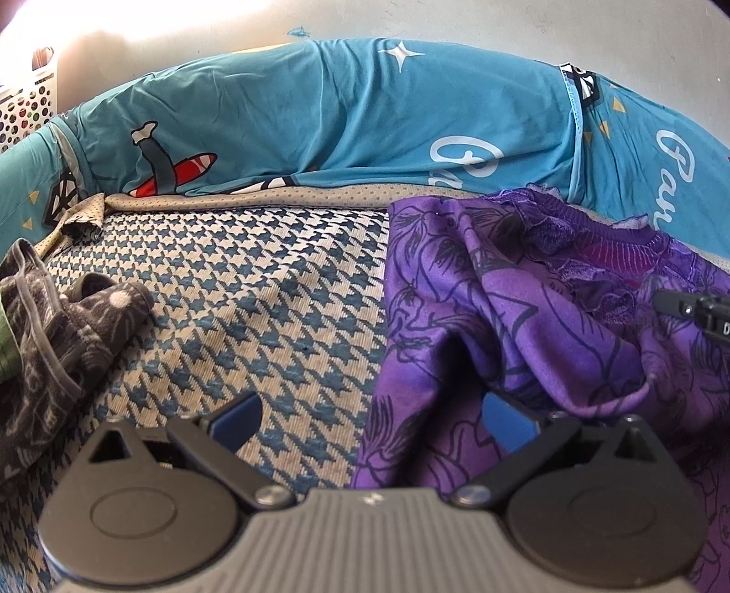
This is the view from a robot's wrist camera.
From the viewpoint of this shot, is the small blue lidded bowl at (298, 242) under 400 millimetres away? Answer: I can't see the small blue lidded bowl here.
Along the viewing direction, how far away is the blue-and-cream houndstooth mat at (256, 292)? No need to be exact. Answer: 235 millimetres.
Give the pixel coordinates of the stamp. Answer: I can't see the stamp here.
